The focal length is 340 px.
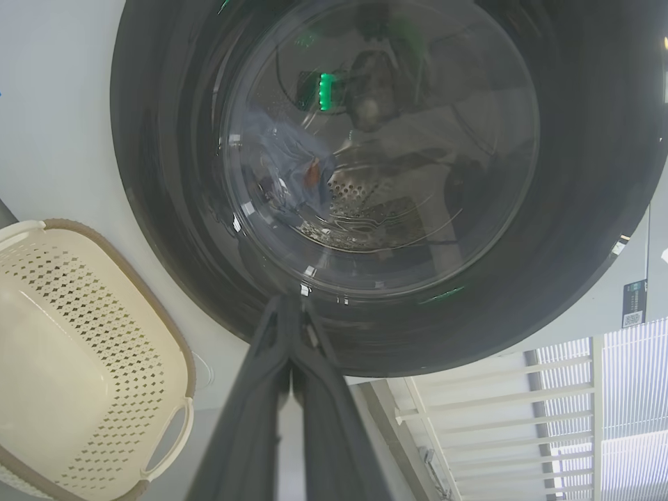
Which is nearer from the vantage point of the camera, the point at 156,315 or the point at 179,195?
the point at 179,195

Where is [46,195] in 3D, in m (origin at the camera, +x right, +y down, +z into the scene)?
(-0.354, -0.070, 0.382)

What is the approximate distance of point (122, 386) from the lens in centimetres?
47.3

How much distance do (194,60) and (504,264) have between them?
35.4cm

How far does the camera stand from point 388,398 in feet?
5.745

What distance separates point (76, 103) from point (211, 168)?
15.9 cm

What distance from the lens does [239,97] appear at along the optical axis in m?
0.338

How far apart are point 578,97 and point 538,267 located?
0.506 ft

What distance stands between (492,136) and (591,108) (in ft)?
0.242

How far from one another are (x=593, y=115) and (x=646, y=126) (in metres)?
0.039

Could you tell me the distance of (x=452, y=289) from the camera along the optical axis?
0.383m

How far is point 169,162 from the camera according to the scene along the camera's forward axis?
327 mm

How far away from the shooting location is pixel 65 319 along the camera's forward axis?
0.436 meters

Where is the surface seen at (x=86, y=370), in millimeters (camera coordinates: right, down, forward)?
(-362, 177, 452)

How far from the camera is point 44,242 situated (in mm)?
362

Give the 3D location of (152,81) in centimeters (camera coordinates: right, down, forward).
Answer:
(-16.1, -15.1, 29.0)

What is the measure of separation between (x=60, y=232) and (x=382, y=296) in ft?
1.244

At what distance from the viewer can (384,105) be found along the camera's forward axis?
340 millimetres

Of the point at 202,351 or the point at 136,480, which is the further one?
the point at 202,351

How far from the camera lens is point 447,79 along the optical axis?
32.3 cm
